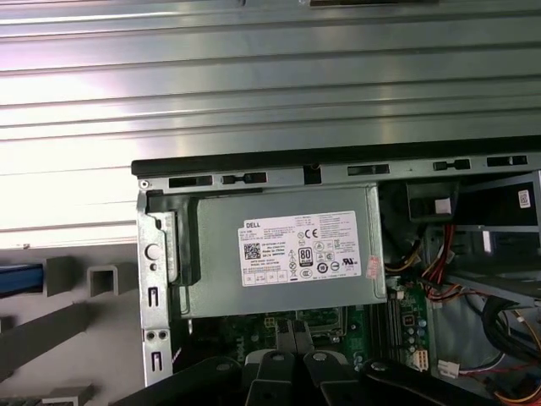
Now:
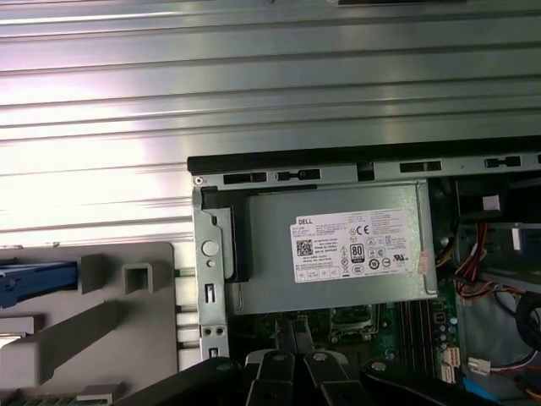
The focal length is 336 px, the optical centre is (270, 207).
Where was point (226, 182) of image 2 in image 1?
[171, 185]
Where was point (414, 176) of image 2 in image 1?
[362, 179]
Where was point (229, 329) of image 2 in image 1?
[172, 333]
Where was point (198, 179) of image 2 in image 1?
[143, 183]
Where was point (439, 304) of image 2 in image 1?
[409, 306]
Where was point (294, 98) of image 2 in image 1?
[265, 100]
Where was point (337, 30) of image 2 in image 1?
[309, 32]
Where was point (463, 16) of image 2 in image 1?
[435, 17]
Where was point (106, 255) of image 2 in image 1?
[73, 257]
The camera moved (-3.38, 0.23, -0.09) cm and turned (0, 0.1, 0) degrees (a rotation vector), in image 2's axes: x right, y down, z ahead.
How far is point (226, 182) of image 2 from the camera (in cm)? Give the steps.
Same point in image 1: (171, 185)
Lens distortion: small
Without the rotation = (171, 185) rotated by (0, -0.1, 0) degrees = (170, 185)
Parallax in x = 170 - 226 = -56 px
Pixels from centre = 170 - 270 = -100 px
Depth = (focal length * move right - pixels from centre * move ahead) / parallax = (336 * (-3.38) - (-100) * (-0.09)) / (-56) = (-1135.68 - 9) / (-56) = -1144.68 / (-56) = 20.4 cm
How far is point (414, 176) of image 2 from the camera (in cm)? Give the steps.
Same point in image 1: (362, 179)
Lens distortion: small
Without the rotation = (362, 179) rotated by (0, -0.1, 0) degrees = (361, 179)
Parallax in x = 361 - 414 = -53 px
Pixels from centre = 361 - 270 = 91 px
Depth = (focal length * move right - pixels from centre * move ahead) / parallax = (336 * (-3.38) - 91 * (-0.09)) / (-53) = (-1135.68 - (-8.19)) / (-53) = -1127.49 / (-53) = 21.3 cm
